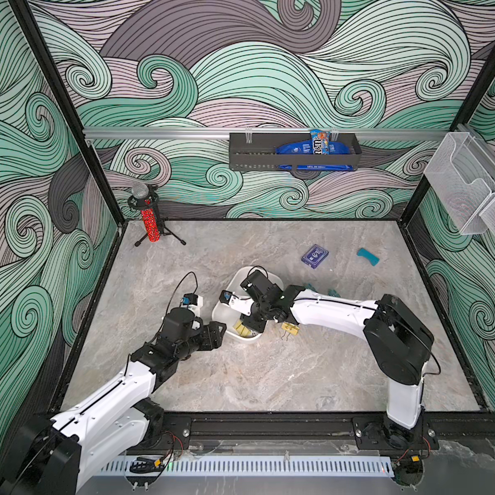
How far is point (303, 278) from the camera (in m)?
1.062
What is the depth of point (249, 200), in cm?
121.1
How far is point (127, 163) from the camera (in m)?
1.085
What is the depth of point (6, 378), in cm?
69.5
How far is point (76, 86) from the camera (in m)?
0.875
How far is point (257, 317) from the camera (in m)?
0.780
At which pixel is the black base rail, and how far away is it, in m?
(361, 434), 0.741 m
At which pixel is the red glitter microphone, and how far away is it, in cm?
(152, 229), 104.2 cm
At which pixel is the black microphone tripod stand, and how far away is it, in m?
(150, 202), 0.955 m
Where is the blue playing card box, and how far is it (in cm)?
(313, 257), 109.0 cm
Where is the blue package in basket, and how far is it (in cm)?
(321, 143), 91.8 cm
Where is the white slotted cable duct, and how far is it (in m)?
(364, 467), 0.711 m
